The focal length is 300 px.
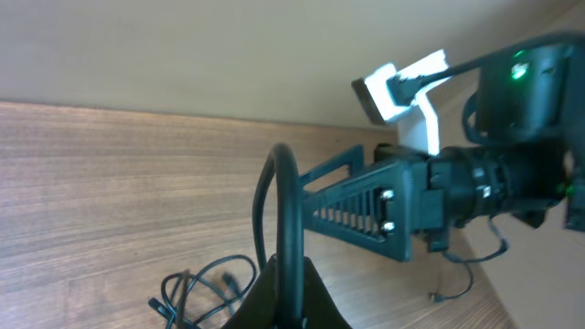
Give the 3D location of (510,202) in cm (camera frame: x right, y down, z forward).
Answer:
(15.7, 2.7, 21.2)

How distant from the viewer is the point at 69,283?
1.201 ft

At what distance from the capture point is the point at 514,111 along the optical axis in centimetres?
20.1

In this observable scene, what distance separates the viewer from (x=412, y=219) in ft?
0.599

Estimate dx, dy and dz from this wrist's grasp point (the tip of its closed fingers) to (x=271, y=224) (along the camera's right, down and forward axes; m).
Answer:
(-0.039, 0.079, 0.470)

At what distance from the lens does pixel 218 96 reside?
0.587 metres

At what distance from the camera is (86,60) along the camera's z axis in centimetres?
42.9

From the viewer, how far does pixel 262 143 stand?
66.2 centimetres

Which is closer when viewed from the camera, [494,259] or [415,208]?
[415,208]

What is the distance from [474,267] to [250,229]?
0.681 m

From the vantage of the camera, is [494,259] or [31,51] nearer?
[31,51]

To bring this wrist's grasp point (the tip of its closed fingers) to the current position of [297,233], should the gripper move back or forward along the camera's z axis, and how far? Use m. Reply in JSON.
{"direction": "back", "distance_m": 0.020}

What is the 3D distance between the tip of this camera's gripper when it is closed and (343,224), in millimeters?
107

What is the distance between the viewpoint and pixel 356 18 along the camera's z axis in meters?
0.533

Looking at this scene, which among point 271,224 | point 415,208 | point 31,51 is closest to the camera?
point 415,208

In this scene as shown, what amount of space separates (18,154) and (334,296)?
1.793ft

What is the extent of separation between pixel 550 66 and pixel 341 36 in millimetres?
420

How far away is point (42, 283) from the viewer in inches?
13.94

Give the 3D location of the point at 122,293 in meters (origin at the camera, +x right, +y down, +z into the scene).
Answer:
(-0.225, 0.170, 0.389)

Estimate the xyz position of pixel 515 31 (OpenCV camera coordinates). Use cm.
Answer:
(55.8, -33.5, 73.4)

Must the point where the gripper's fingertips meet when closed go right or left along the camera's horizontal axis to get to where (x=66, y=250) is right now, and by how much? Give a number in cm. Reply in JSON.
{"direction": "left", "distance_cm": 29.5}

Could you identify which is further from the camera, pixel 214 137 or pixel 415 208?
pixel 214 137

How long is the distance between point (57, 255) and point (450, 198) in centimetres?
45.4

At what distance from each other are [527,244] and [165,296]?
86.2 cm

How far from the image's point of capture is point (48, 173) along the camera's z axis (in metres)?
0.418

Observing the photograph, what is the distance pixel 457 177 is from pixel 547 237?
75.6cm

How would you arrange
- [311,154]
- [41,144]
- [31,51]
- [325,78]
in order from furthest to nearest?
[311,154] → [325,78] → [41,144] → [31,51]
